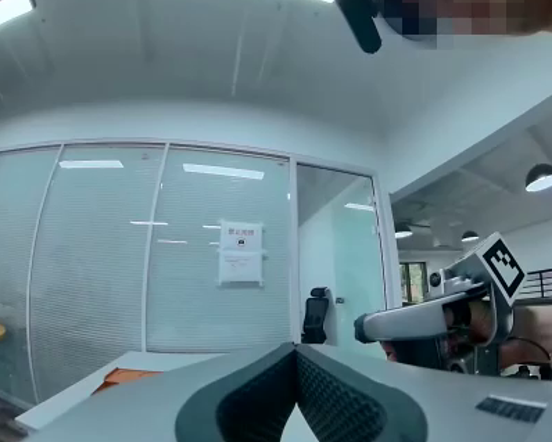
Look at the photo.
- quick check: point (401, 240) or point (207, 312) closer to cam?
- point (207, 312)
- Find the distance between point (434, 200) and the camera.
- 4.38 metres
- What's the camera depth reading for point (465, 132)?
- 1.20 metres
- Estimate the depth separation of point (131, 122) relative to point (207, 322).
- 0.31 metres
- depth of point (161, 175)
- 1.64 metres
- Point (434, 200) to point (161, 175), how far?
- 5.60 metres
